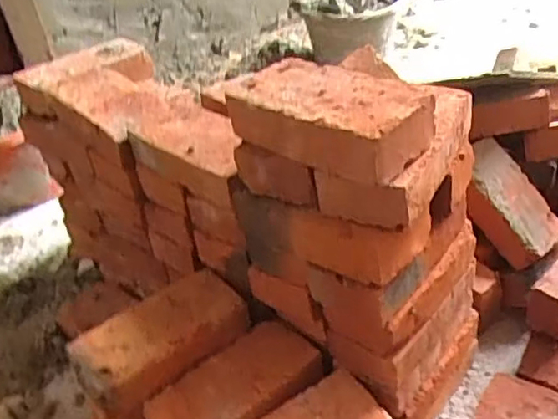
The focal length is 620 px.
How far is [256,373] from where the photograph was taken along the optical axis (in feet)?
1.969

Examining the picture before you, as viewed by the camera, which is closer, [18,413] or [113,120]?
[113,120]

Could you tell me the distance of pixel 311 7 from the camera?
1223mm

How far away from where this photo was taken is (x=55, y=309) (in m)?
0.862

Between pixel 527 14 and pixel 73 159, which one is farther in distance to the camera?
pixel 527 14

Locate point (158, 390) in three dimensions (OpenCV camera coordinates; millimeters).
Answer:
(-110, 167, 596)

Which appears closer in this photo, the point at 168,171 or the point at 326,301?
the point at 326,301

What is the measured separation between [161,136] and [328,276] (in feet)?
0.763

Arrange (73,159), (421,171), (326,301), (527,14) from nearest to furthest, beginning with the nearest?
(421,171) < (326,301) < (73,159) < (527,14)

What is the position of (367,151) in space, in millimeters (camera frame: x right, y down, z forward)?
(62, -40, 427)

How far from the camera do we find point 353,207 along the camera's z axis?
47.0 cm

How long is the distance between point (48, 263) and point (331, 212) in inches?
24.52

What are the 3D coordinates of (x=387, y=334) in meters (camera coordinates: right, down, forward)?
(0.092, 0.106, 0.522)

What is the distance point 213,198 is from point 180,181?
4.7 cm

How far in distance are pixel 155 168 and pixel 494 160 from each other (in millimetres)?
404

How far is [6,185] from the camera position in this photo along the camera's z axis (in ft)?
3.443

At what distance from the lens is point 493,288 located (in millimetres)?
719

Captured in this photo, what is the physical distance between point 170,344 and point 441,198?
28.6 cm

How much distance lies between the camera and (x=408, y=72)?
138.9 cm

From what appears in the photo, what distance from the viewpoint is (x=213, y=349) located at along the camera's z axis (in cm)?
61.9

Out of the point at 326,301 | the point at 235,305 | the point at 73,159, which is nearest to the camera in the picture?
the point at 326,301

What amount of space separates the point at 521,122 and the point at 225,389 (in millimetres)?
485

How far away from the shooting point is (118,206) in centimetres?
74.2
